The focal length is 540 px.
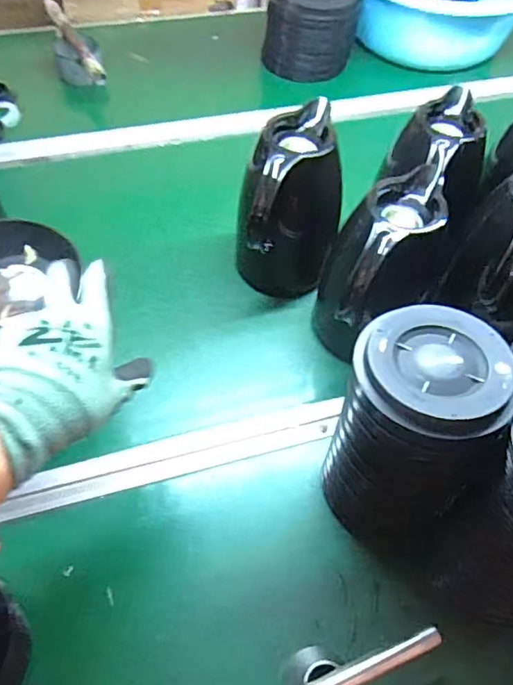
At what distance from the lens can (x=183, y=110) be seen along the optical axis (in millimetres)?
1017

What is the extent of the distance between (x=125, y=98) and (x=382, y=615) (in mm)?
909

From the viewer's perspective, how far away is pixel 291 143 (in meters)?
0.604

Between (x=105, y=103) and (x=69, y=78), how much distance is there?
0.066 meters

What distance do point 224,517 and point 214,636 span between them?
0.112 m

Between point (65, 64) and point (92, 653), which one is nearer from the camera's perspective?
point (92, 653)

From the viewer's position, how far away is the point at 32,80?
93.5cm

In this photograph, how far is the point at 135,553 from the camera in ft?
1.712

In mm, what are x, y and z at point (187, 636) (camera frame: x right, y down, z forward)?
(-63, 268, 481)

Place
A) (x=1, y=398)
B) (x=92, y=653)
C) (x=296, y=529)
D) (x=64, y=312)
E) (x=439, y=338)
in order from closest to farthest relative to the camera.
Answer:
(x=1, y=398), (x=64, y=312), (x=439, y=338), (x=92, y=653), (x=296, y=529)

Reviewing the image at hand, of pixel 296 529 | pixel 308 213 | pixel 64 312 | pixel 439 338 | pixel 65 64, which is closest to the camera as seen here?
pixel 64 312

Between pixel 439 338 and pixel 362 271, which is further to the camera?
pixel 362 271

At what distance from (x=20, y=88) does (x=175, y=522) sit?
77.3 centimetres

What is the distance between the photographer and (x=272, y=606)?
495 mm

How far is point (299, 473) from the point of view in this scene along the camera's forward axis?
573 mm

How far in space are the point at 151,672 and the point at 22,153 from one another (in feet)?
2.364

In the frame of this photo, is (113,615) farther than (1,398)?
Yes

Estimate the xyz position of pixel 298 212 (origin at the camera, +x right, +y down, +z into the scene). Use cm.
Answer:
(5.1, -15.5, 65.1)

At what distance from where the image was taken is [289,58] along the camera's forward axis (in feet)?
3.366

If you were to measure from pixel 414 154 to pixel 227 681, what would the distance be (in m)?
0.591

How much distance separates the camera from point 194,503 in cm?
55.9

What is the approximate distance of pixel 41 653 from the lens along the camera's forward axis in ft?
1.508

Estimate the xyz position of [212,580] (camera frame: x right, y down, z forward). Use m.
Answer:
(-0.043, 0.229, 0.508)
